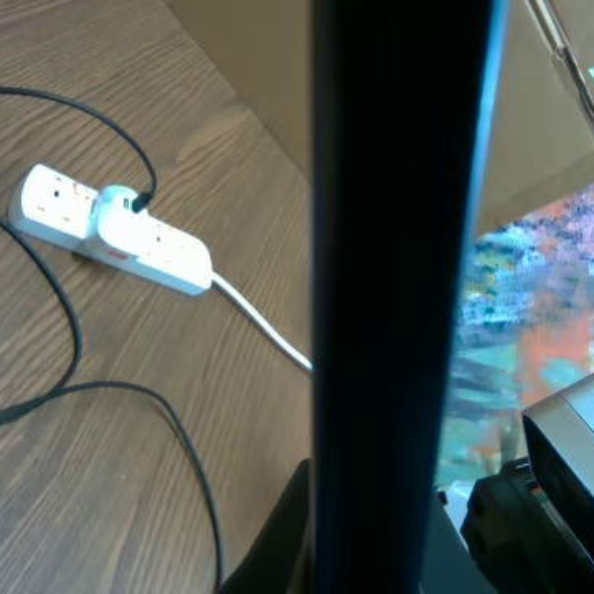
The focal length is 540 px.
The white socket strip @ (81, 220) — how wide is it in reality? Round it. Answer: About 7 cm.
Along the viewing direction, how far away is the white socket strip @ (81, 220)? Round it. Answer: About 48 cm.
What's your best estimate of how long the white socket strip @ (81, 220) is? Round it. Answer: About 20 cm.
